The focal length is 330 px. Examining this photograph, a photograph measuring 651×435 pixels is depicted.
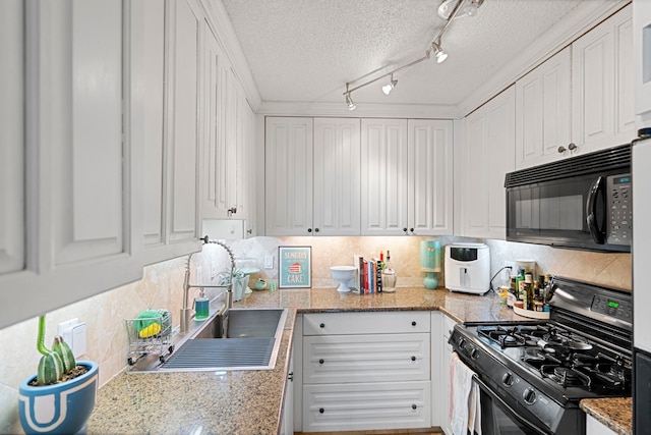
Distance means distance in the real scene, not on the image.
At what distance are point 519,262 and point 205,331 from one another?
6.78 feet

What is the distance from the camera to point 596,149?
56.4 inches

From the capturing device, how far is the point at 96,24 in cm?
54

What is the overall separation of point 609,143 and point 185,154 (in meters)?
1.69

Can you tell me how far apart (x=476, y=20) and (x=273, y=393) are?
1.84m

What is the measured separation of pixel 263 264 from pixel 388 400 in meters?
1.49

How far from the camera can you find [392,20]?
155cm

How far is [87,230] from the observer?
51 cm

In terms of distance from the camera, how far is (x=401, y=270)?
9.91ft

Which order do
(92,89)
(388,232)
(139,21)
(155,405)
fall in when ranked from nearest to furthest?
(92,89) → (139,21) → (155,405) → (388,232)

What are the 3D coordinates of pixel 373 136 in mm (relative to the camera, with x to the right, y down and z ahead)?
(413, -695, 2777)

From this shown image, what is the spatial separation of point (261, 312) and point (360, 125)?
1693mm

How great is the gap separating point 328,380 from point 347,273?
0.83 meters

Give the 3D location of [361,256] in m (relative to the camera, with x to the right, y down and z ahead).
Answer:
(0.32, 0.35, 2.92)

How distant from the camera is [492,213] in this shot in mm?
2270

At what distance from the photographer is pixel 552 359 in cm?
137

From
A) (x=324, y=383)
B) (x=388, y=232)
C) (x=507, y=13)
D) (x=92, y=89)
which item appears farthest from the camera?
(x=388, y=232)

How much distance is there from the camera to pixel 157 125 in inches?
34.3

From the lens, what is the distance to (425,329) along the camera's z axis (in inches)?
93.0

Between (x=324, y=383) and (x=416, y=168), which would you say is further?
(x=416, y=168)

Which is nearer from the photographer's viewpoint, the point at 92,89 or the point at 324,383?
the point at 92,89

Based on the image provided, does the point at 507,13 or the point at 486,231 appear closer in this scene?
the point at 507,13

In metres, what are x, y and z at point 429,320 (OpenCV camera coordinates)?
(0.76, 0.75, 2.37)
